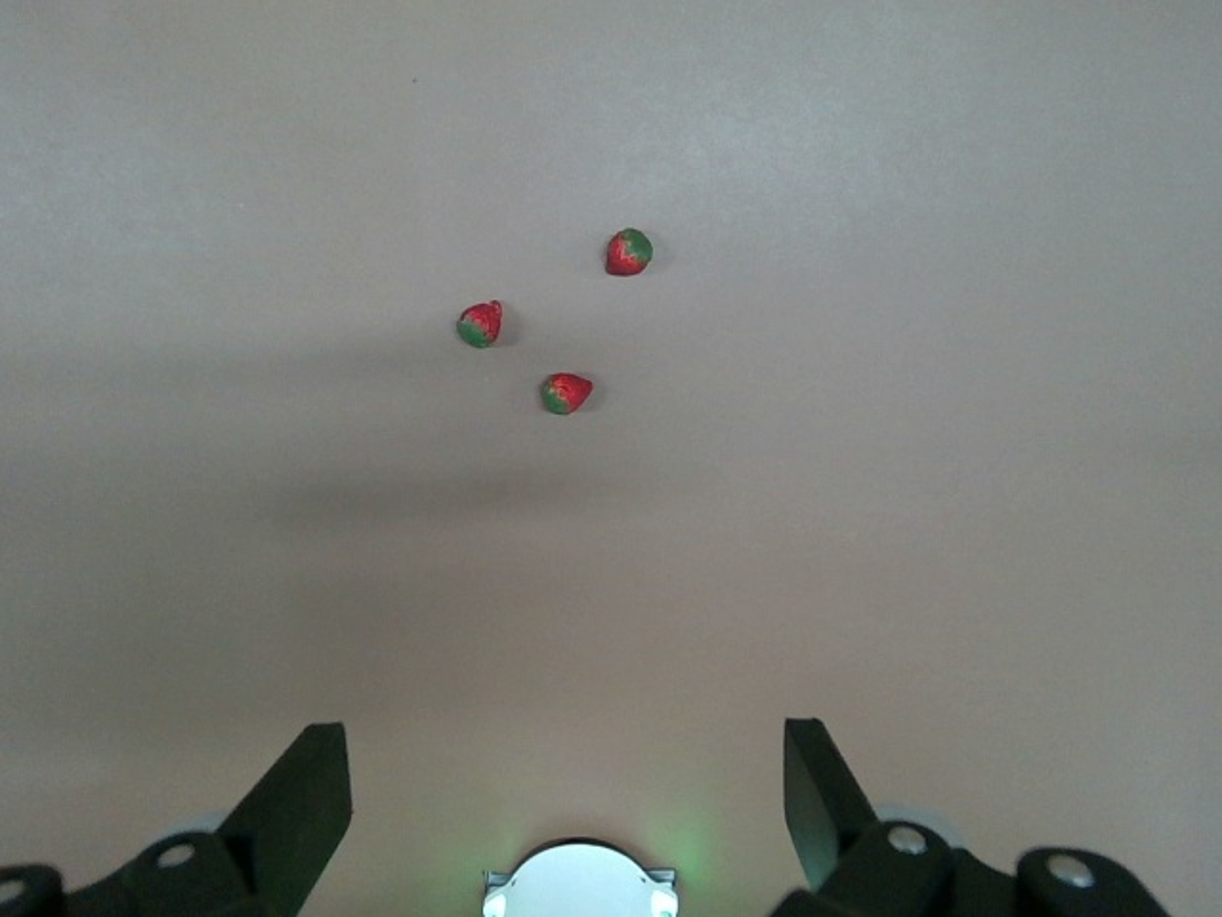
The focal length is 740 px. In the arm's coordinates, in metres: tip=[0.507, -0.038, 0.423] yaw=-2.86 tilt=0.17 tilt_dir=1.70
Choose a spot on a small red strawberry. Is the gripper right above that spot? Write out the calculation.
Small red strawberry: pixel (482, 319)
Where the gripper would land: (610, 380)
Gap right in the image: about -0.093 m
Gap up in the image: about 0.051 m
Image right, in the arm's axes = (cos(yaw), sin(yaw)) = (cos(-2.86), sin(-2.86)) = (-0.961, -0.278)
Image up, in the arm's axes = (-sin(yaw), cos(yaw)) = (0.278, -0.961)
Move = gap right * image right + gap up * image up = -0.093 * (-0.961, -0.278) + 0.051 * (0.278, -0.961) = (0.104, -0.023) m
New position = tip + move = (0.507, -0.038) + (0.104, -0.023) = (0.611, -0.061) m
Distance to move = sqrt(0.104^2 + (-0.023)^2) = 0.107 m
Lined up (within 0.02 m)? 0.107 >= 0.02, so no
